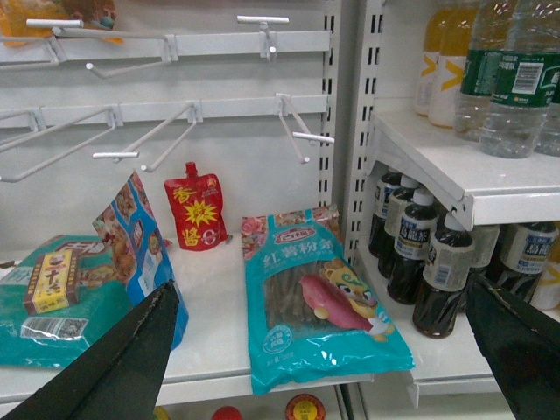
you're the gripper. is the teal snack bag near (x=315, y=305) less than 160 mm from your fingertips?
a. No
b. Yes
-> a
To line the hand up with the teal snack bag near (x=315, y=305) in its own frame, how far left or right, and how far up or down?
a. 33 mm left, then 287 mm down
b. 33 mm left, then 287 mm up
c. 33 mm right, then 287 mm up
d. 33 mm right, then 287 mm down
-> d
